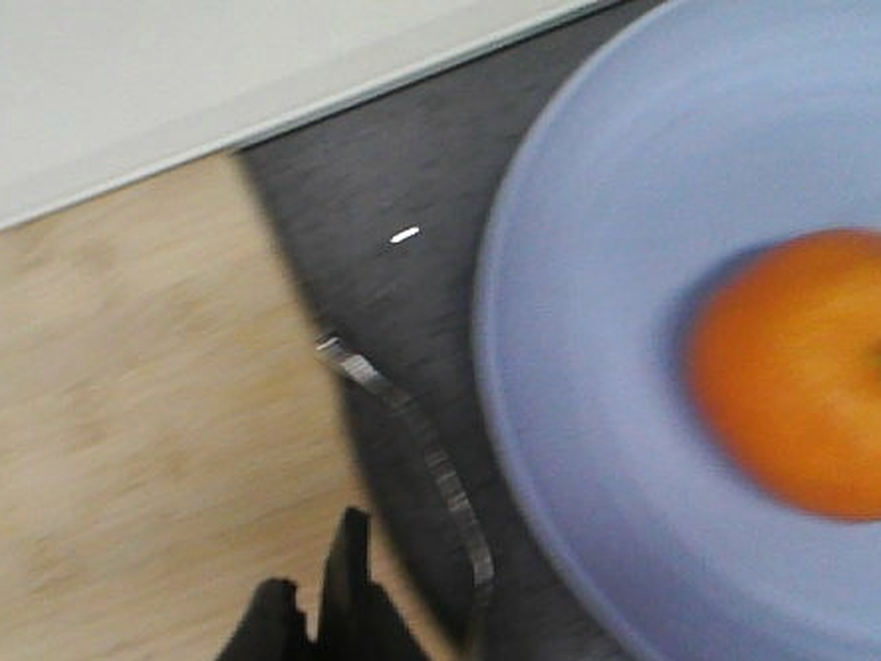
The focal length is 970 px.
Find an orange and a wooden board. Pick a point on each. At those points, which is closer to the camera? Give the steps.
Orange: at (826, 356), depth ≈ 21.9 cm
Wooden board: at (4, 475), depth ≈ 27.6 cm
Comparison: 21.9 < 27.6
Answer: orange
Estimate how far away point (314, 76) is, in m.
0.301
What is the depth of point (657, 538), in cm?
27.1
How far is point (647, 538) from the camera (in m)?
0.271
